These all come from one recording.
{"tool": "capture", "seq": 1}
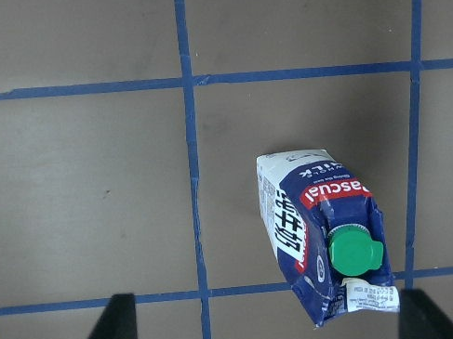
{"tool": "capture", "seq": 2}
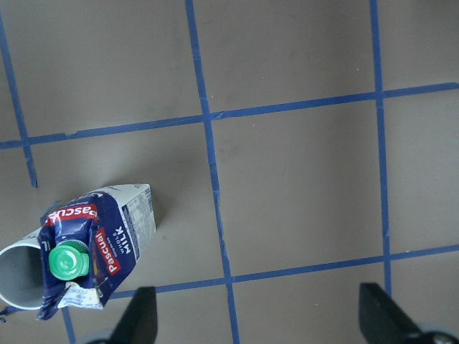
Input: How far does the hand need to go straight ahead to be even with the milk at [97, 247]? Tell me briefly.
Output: 13.4 centimeters along the approach axis.
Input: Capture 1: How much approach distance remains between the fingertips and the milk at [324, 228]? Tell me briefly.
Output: Around 12.6 centimeters forward.
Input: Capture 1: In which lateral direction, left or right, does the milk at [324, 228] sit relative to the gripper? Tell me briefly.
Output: Right, that's it.
